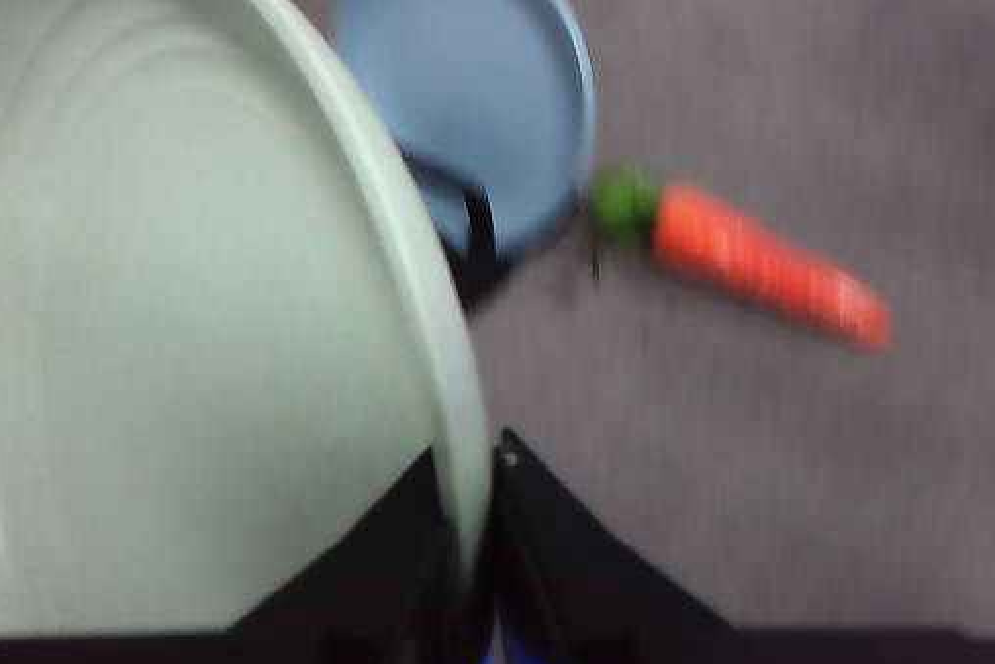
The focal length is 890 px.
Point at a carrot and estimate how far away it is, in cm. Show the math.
Position in the image: (704, 239)
Opposite edges: (596, 184), (887, 330)
Span in the image = sqrt((887 - 596)**2 + (330 - 184)**2) = 326 px
True span ~ 18.5 cm
Distance from the camera = focal length * true span / span in the image = 890 * 18.5 / 326 = 50.5 cm
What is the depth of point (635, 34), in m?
0.675
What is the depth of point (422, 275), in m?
0.109
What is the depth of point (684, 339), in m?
0.508
